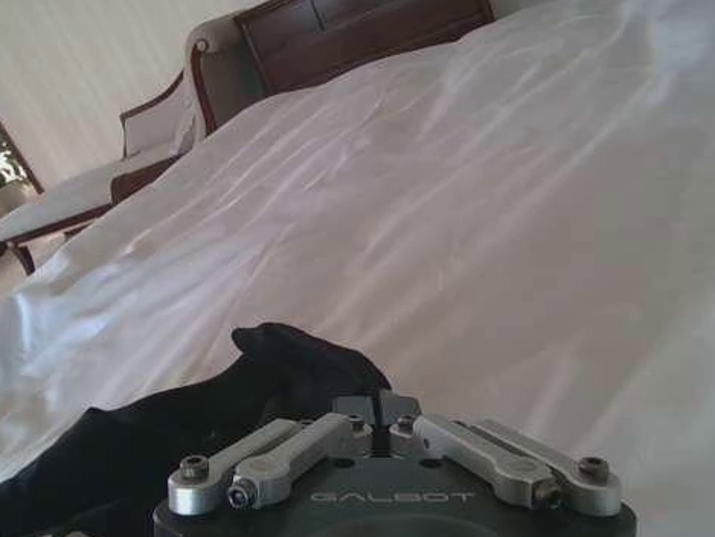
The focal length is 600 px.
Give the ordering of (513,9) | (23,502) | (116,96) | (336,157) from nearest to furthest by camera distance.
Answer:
(23,502)
(336,157)
(513,9)
(116,96)

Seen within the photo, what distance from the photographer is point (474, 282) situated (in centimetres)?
39.1

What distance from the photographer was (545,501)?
12.2cm

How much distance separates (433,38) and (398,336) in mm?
2571

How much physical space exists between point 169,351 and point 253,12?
265.5cm

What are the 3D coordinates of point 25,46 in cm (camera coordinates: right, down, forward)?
(-203.6, -136.0, 358.0)

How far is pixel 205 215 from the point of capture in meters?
0.801

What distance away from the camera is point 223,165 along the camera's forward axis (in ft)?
3.481

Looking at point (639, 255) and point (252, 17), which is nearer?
point (639, 255)

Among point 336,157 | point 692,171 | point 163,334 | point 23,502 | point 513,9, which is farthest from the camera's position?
point 513,9

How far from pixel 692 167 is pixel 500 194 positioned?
0.137 metres

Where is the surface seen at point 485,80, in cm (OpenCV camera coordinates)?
(17.7, -26.1, 83.1)

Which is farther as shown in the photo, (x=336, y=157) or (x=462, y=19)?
(x=462, y=19)

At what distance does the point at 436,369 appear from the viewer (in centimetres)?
33.3

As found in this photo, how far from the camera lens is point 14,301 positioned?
675mm

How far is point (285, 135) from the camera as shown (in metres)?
1.036

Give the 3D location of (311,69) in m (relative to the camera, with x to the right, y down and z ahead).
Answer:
(-0.221, -0.955, 2.860)

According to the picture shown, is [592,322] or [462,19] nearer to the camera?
[592,322]

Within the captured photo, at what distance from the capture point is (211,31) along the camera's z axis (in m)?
2.699

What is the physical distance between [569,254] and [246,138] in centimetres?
91.3

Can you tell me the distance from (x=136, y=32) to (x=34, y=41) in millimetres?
699

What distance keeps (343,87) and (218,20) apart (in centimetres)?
186.9

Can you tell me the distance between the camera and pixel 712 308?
301mm
